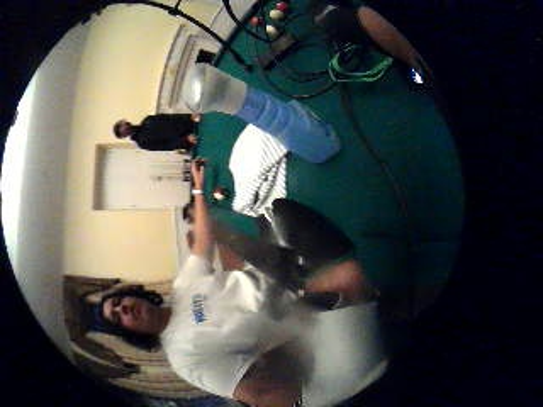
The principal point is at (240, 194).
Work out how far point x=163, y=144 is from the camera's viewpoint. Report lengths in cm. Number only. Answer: 114.5
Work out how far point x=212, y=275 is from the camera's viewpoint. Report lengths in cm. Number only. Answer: 54.7
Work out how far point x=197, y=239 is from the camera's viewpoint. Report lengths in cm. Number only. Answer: 62.8
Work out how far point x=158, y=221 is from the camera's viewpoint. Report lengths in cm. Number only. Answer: 240.4
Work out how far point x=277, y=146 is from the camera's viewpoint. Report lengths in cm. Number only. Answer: 28.7
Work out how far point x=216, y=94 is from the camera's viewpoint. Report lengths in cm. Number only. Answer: 8.3
